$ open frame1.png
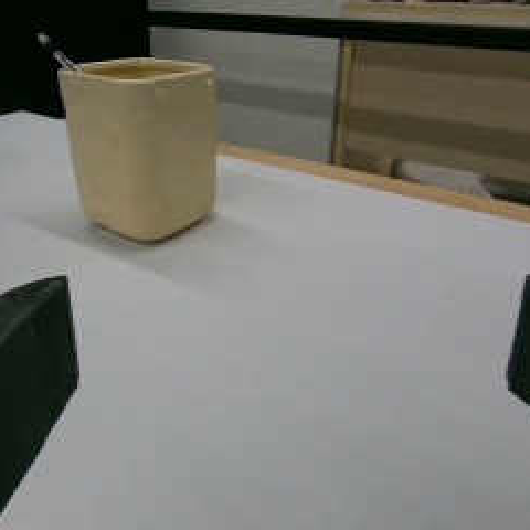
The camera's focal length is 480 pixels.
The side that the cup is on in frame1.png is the left.
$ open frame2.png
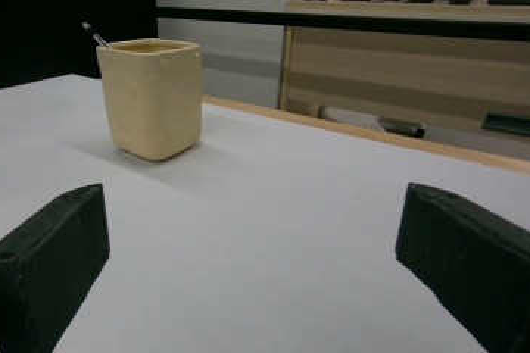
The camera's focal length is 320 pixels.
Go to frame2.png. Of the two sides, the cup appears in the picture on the left.
